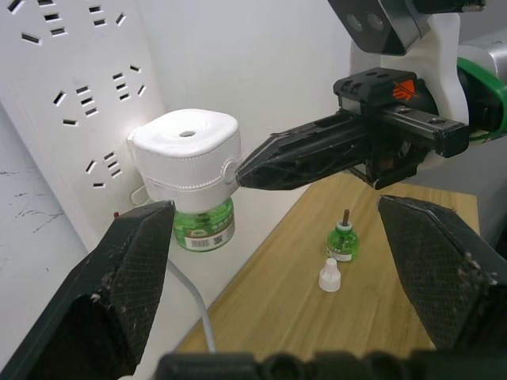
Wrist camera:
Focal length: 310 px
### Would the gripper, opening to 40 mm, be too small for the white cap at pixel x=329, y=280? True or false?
false

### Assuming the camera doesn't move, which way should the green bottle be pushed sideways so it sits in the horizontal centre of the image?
left

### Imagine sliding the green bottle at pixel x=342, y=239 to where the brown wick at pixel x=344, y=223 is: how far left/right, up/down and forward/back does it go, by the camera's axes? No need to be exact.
right: 0 mm, then up: 22 mm, then back: 7 mm

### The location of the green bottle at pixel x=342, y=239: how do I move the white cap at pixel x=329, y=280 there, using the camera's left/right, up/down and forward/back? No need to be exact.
right: 23 mm, then up: 48 mm, then forward: 25 mm

